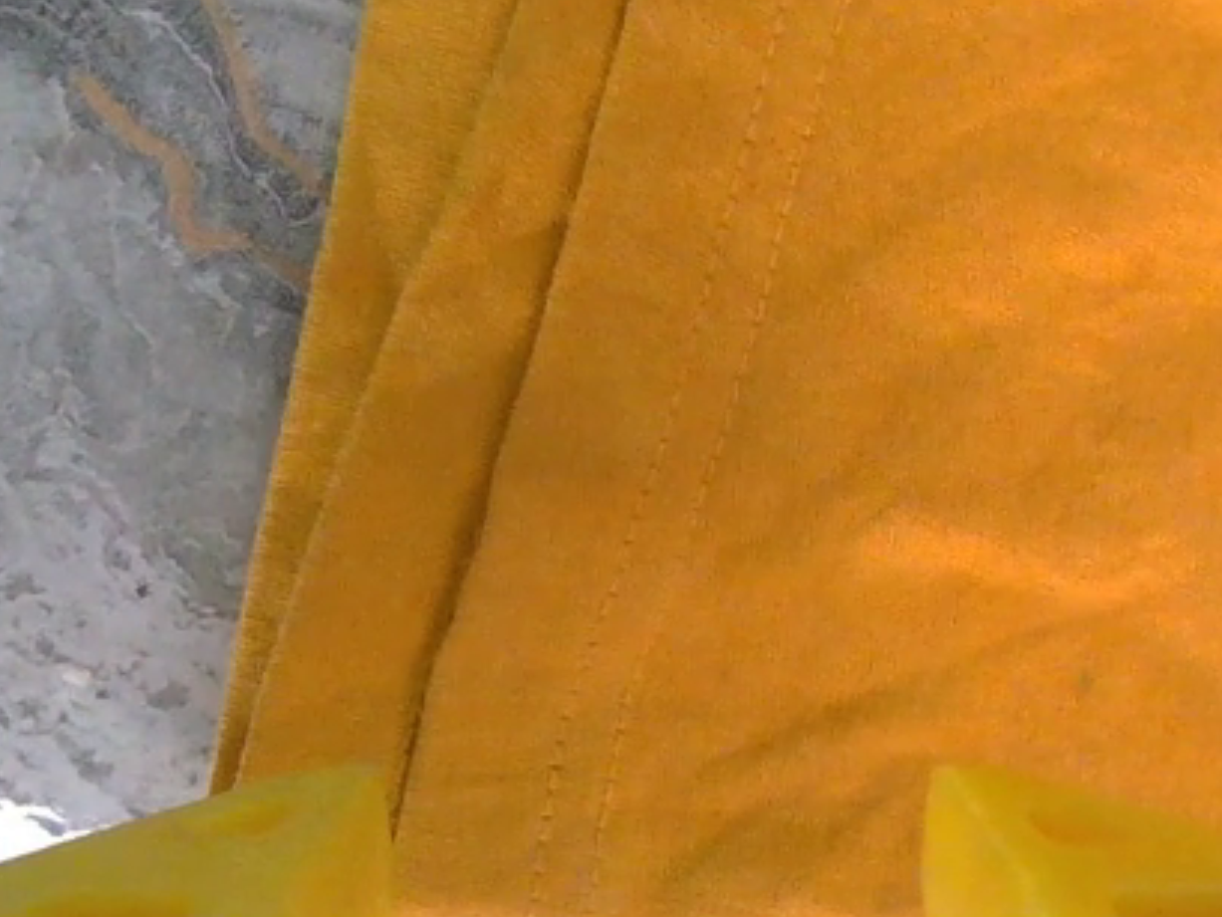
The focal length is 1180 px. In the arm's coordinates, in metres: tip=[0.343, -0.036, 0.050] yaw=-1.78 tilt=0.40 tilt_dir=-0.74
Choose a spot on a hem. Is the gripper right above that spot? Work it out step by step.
Hem: at (655, 569)
Spot straight below the gripper: (602, 711)
Offset right in the image ≈ 0.006 m
Offset up in the image ≈ 0.015 m
Image right, in the arm's axes = (cos(yaw), sin(yaw)) = (cos(-1.78), sin(-1.78)) = (-0.208, -0.978)
Image up, in the arm's axes = (-sin(yaw), cos(yaw)) = (0.978, -0.208)
Move = offset right × image right + offset up × image up = 0.006 × (-0.208, -0.978) + 0.015 × (0.978, -0.208) = (0.013, -0.009) m
Target = tip + move = (0.343, -0.036) + (0.013, -0.009) = (0.356, -0.045) m
Distance to move = √(0.013² + (-0.009)²) = 0.016 m
Lined up (within 0.02 m)? 0.016 < 0.02, so yes
